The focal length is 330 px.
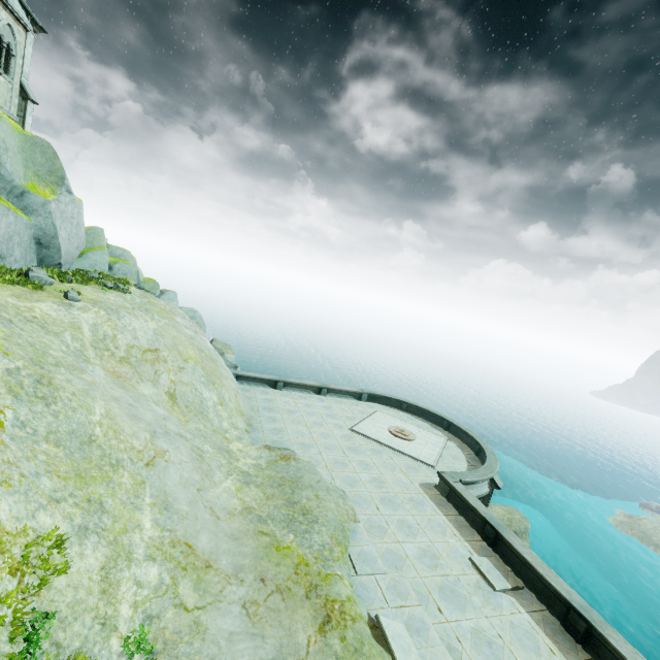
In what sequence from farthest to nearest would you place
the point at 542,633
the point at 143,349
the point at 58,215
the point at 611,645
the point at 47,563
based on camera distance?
the point at 58,215, the point at 143,349, the point at 542,633, the point at 611,645, the point at 47,563

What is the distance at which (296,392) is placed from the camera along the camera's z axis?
26.5 m

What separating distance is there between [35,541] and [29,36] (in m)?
32.6

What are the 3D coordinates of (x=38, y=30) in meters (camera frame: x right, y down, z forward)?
(-20.17, -20.74, 22.84)

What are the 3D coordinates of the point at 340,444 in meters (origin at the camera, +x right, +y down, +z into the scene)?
(0.64, 6.76, 19.39)

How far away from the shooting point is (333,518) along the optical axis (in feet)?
40.5

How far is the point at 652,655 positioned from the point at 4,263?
2080 inches

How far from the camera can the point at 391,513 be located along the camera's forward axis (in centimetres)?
1430

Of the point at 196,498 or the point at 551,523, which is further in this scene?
the point at 551,523

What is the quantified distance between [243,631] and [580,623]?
1034 centimetres

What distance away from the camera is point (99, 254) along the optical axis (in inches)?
855

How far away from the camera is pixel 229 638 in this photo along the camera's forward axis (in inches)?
292

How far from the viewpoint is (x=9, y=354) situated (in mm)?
8695

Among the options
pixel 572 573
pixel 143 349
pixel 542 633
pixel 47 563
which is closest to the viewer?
pixel 47 563

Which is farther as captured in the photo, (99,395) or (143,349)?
(143,349)

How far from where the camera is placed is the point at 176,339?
18.2 m

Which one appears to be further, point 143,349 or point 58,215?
point 58,215

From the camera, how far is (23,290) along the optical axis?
537 inches

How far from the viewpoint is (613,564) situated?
116 ft

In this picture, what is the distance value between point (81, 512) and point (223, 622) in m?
4.18

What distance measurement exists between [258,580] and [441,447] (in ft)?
54.5

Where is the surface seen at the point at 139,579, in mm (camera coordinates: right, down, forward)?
(-4428, 5796, 7680)

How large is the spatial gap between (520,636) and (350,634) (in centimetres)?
578
